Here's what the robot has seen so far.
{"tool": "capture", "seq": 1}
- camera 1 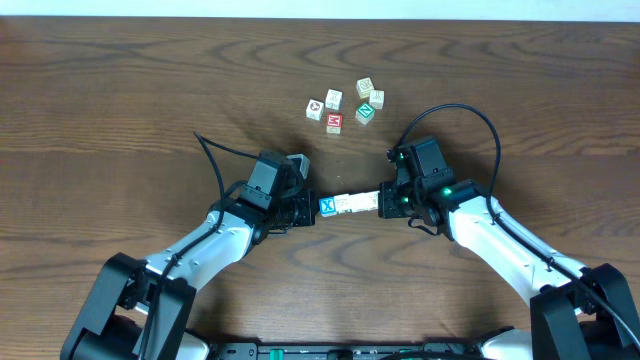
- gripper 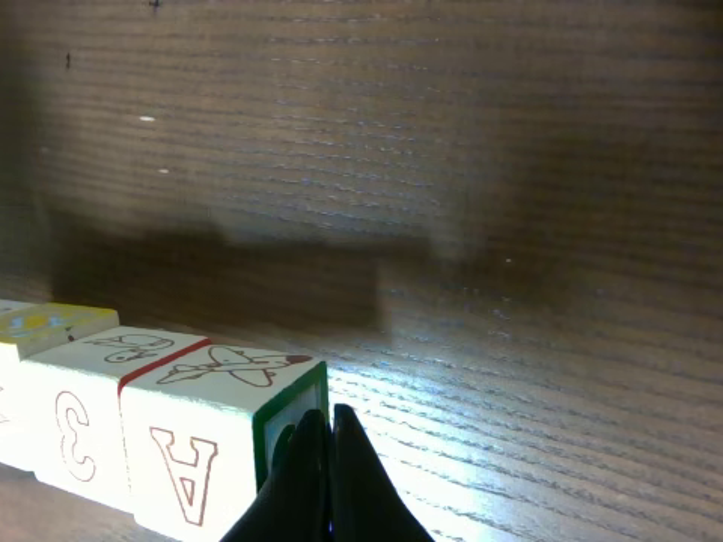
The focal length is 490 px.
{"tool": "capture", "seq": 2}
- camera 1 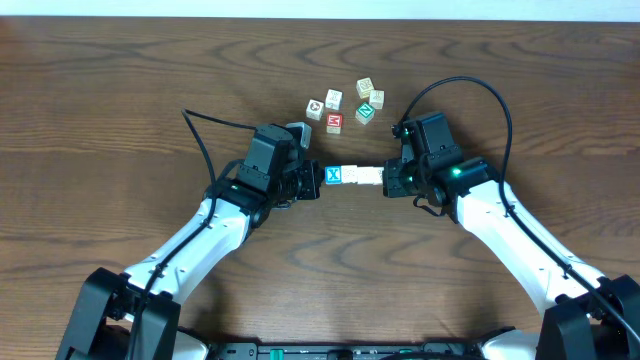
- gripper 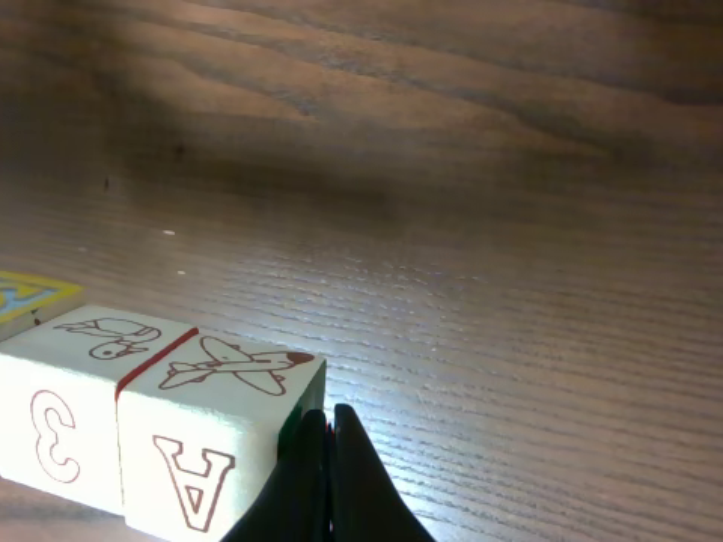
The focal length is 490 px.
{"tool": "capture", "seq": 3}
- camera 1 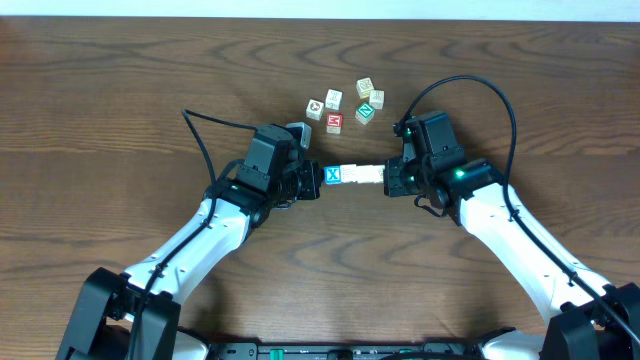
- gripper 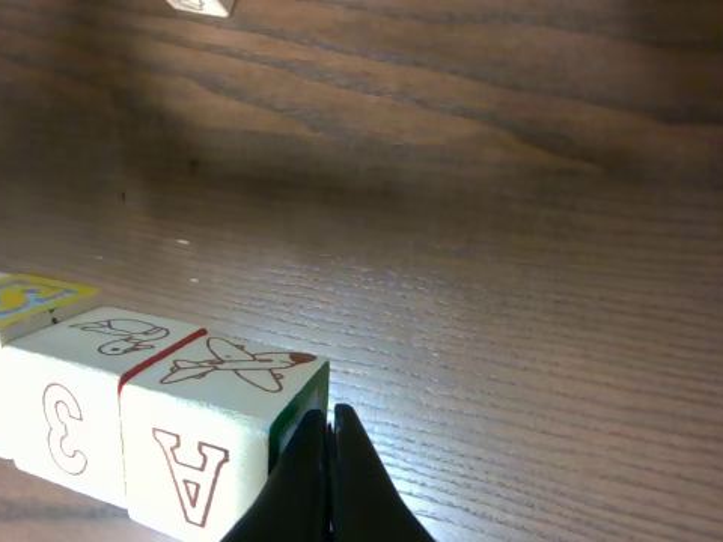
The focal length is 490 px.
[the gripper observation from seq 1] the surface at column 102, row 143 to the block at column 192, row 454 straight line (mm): 117
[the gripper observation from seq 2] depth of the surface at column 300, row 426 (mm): 82
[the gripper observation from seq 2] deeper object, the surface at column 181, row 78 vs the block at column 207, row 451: surface at column 181, row 78
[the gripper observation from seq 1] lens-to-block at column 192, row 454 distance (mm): 85
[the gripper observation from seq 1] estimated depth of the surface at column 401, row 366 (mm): 139
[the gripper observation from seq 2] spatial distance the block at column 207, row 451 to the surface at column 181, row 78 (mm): 170
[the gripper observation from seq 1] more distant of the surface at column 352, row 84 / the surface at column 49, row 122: surface at column 49, row 122
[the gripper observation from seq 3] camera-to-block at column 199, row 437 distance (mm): 82
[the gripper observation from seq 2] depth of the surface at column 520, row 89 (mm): 179
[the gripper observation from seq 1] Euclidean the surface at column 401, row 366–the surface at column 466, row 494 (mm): 39
